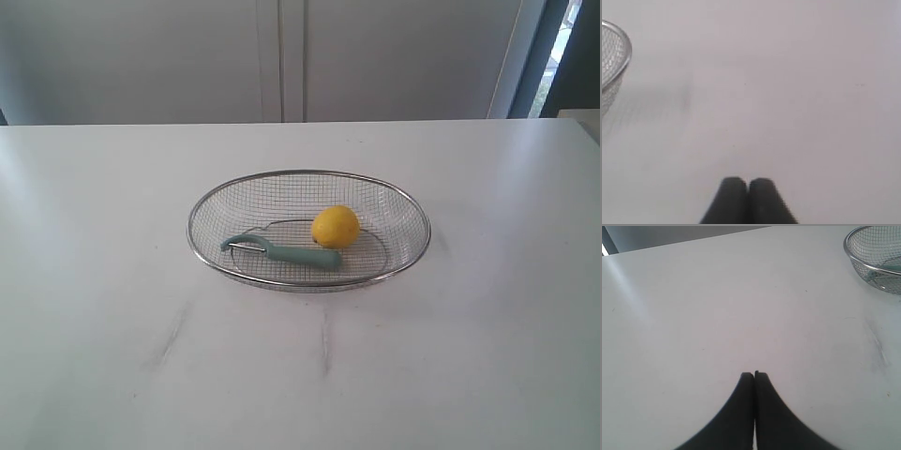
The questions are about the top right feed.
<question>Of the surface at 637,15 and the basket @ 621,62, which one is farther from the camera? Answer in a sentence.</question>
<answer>Of the basket @ 621,62 and the surface at 637,15, the one sitting further away is the surface at 637,15.</answer>
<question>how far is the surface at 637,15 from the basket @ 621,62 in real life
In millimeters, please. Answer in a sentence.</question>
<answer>A straight line from the basket @ 621,62 to the surface at 637,15 would be 214 mm long.</answer>
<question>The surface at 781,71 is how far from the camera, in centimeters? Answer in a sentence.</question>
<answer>The surface at 781,71 has a depth from the camera of 45.6 cm.</answer>
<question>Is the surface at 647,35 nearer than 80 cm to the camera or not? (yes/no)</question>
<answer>yes</answer>
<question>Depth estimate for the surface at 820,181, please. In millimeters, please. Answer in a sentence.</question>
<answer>The surface at 820,181 is at a depth of 335 mm.</answer>
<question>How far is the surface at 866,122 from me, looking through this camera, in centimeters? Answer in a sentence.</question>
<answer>The depth of the surface at 866,122 is 38.5 cm.</answer>
